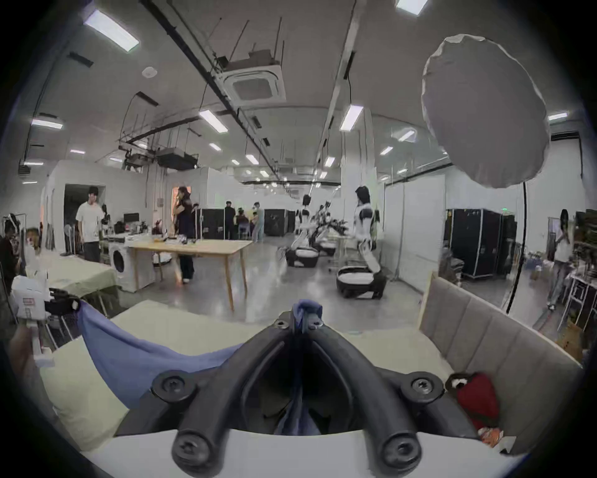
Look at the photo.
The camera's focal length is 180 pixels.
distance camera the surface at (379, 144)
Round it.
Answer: 6.80 m.
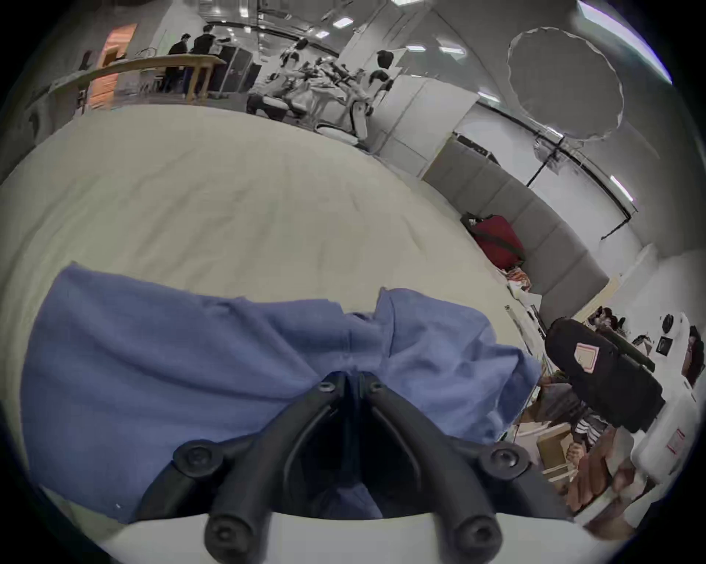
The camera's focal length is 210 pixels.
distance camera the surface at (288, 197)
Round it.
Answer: 0.27 m.
